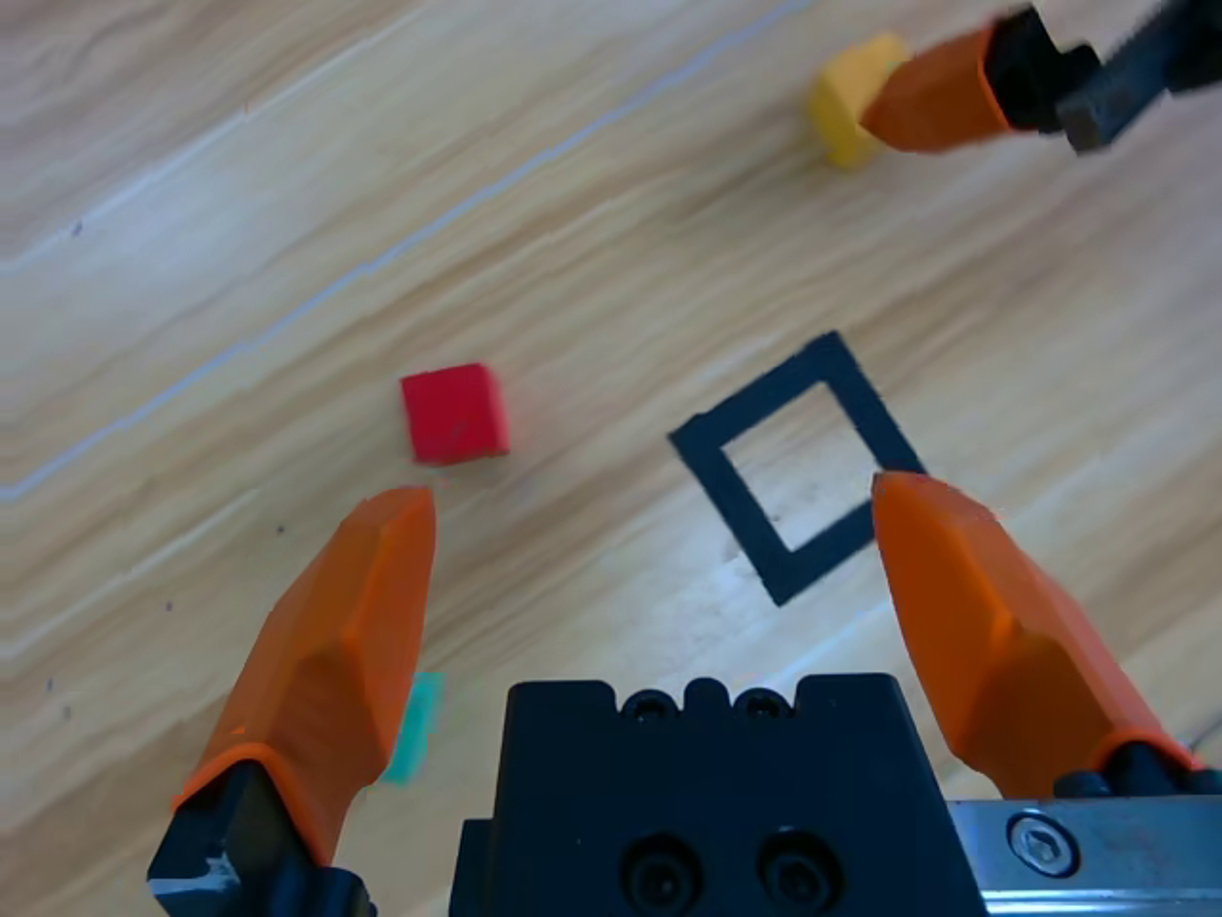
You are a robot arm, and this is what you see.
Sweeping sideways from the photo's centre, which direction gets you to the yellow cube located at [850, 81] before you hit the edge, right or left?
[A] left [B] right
[B] right
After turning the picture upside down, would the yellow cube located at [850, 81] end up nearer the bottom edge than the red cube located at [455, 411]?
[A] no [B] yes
[B] yes
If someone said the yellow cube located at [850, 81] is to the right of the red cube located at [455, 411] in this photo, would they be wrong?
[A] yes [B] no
[B] no
